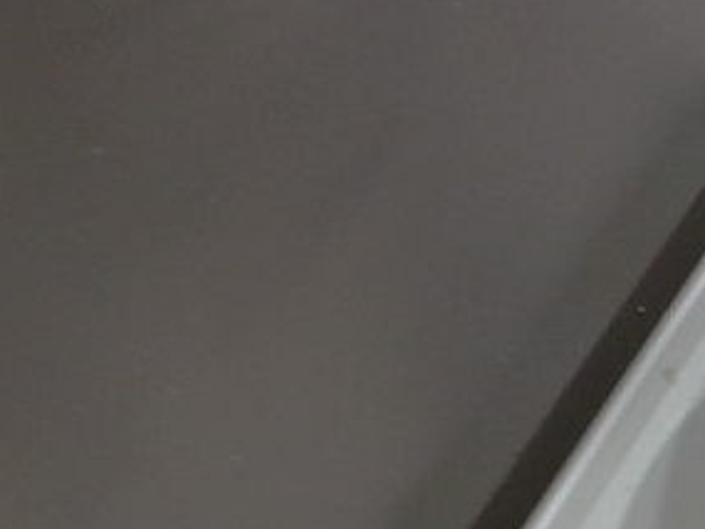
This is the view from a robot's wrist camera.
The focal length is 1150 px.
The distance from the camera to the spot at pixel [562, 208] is 0.289 meters.
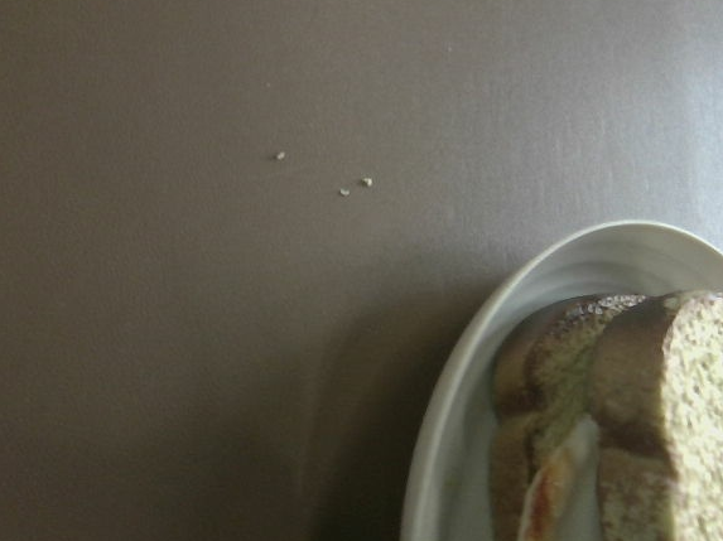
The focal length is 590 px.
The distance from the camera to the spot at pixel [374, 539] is 0.164 meters.
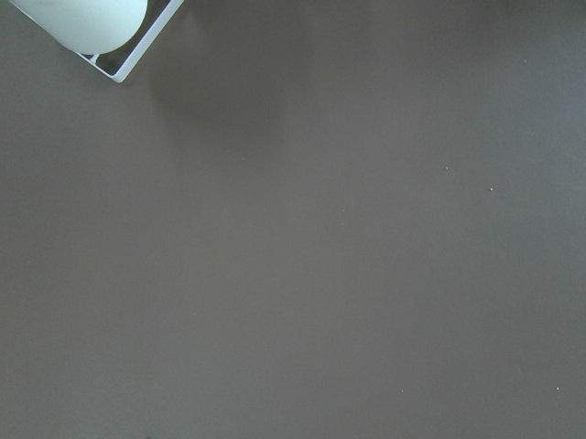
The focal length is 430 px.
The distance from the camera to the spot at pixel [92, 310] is 0.370 meters.
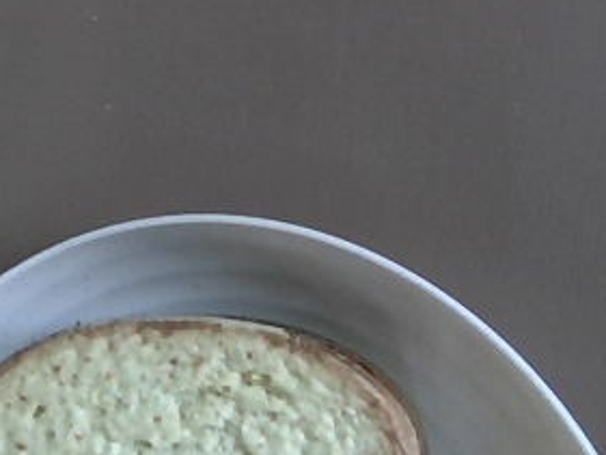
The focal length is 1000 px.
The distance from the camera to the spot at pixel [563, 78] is 0.253 meters.
